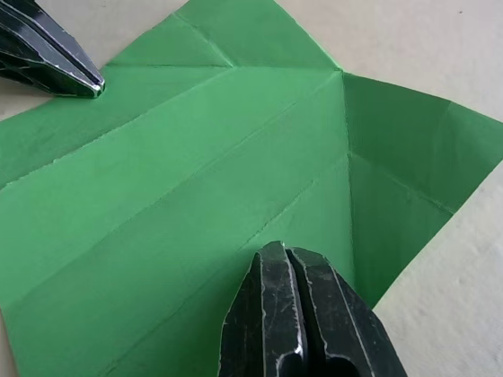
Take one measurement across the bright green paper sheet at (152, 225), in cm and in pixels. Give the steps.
Actual span: about 14.6 cm
Edges: (2, 311), (396, 87)
Apparent span = sqrt((396 - 2)^2 + (311 - 87)^2) = 453 px
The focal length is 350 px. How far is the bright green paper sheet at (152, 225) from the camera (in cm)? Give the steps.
Distance = focal length * actual span / apparent span = 350 * 14.6 / 453 = 11.3 cm
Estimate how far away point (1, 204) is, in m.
0.110
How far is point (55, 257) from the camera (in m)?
0.102
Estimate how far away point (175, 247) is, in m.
0.104
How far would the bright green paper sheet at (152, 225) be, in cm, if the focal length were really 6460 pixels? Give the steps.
Distance = focal length * actual span / apparent span = 6460 * 14.6 / 453 = 208.2 cm
